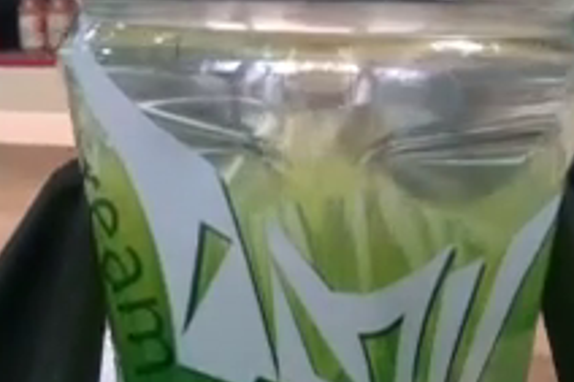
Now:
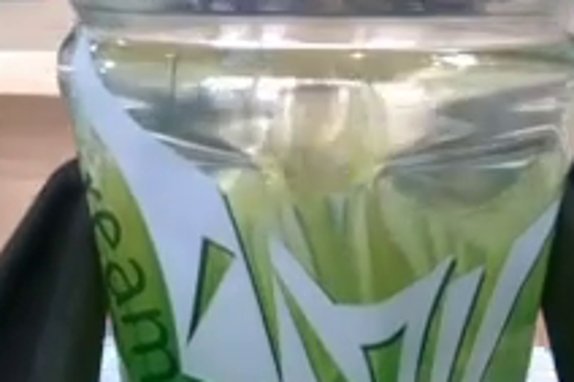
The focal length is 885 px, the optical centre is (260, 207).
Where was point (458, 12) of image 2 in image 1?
moved
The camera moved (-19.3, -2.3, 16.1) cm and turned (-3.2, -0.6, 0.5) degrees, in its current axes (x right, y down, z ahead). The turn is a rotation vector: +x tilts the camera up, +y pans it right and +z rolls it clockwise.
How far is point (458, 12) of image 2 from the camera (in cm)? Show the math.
Same point in image 1: it moved, so can't triangulate
Depth by eye ≈ 8.8 cm
